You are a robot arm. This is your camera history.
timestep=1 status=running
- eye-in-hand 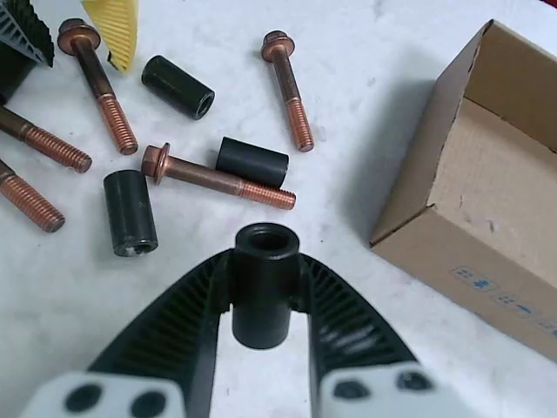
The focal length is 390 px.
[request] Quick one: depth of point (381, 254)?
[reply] 19.1 centimetres
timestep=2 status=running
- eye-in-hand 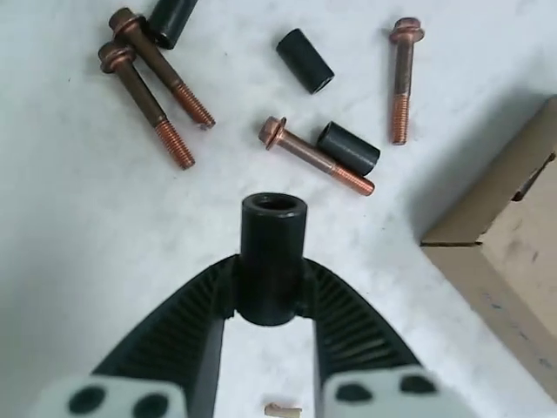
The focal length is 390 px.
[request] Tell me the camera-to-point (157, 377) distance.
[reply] 7.4 centimetres
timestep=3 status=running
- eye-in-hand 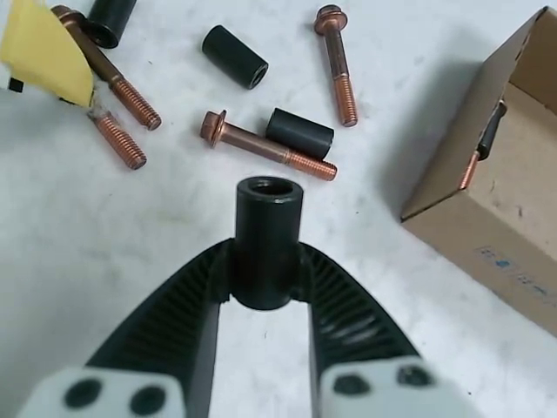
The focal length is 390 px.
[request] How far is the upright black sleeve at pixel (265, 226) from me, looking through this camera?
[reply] 11.3 centimetres
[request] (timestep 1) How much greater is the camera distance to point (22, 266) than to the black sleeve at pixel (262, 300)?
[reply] 3.4 centimetres
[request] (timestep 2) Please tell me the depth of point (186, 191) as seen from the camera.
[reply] 21.1 centimetres
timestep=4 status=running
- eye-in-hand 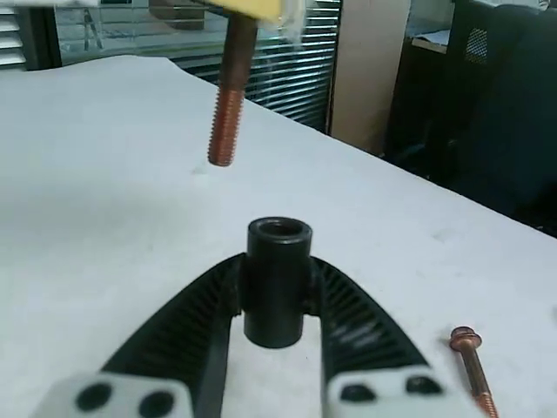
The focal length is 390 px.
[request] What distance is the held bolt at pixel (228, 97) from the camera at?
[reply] 12.2 centimetres
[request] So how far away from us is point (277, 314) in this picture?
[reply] 12.2 centimetres
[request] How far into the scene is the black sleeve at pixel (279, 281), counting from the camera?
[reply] 11.8 centimetres
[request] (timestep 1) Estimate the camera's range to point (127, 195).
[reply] 16.1 centimetres
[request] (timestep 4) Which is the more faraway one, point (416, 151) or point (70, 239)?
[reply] point (416, 151)
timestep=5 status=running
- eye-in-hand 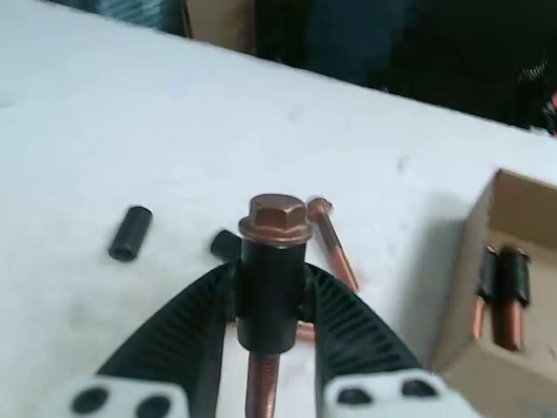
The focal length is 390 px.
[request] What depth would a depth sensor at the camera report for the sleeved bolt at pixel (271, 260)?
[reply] 11.3 centimetres
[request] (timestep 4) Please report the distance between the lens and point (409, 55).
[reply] 138.3 centimetres
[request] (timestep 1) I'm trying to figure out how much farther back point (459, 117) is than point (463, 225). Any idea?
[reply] 9.6 centimetres
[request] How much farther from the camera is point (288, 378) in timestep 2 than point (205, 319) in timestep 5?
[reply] 11.2 centimetres
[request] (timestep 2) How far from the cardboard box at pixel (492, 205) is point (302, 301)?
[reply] 13.9 centimetres
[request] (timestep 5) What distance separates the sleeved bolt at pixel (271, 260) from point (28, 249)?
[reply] 20.1 centimetres
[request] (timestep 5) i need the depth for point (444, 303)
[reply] 24.1 centimetres
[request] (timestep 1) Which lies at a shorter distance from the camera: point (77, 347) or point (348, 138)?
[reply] point (77, 347)
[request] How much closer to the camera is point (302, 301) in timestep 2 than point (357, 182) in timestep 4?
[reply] 32.4 centimetres
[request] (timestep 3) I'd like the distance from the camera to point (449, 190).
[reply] 17.4 centimetres
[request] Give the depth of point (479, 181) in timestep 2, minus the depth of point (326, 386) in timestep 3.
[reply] 16.2 centimetres
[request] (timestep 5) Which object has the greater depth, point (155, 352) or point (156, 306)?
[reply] point (156, 306)
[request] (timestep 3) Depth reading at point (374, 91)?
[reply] 23.9 centimetres
